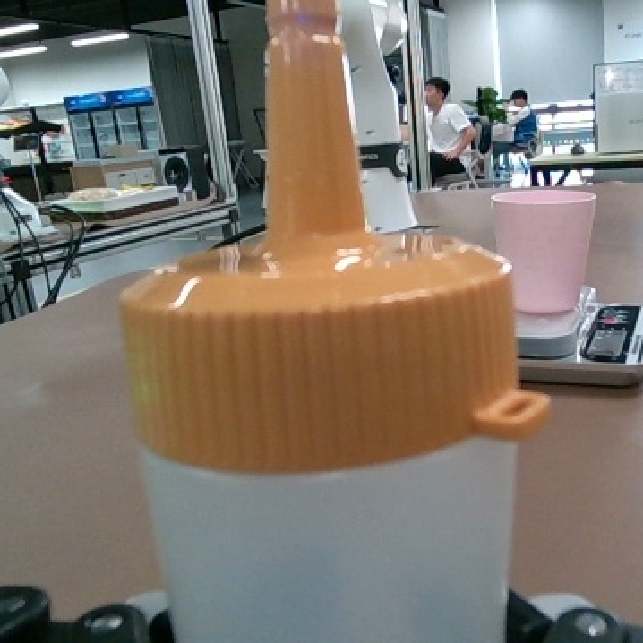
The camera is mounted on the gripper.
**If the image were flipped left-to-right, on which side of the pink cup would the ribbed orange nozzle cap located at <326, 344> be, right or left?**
right

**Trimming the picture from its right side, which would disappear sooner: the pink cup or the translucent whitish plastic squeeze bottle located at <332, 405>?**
the pink cup

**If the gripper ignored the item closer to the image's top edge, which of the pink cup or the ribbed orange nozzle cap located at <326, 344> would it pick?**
the ribbed orange nozzle cap

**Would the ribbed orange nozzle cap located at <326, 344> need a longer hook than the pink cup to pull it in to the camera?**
no

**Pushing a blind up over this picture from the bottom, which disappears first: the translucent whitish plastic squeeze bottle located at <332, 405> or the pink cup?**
the translucent whitish plastic squeeze bottle

